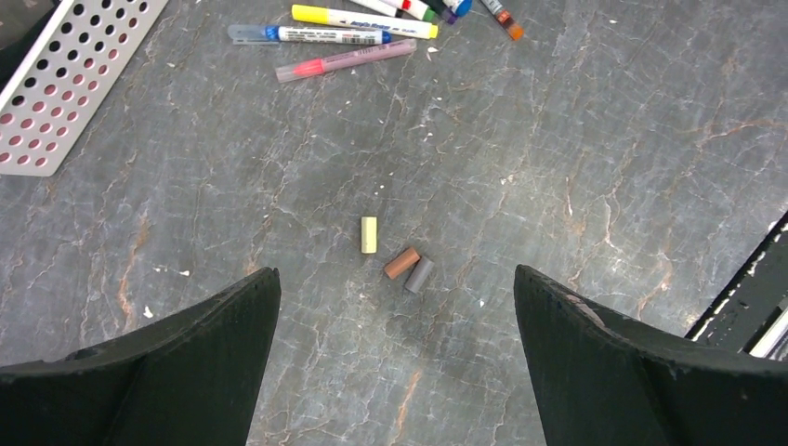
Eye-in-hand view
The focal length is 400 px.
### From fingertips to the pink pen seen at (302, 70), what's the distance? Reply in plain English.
Something like 0.246 m.

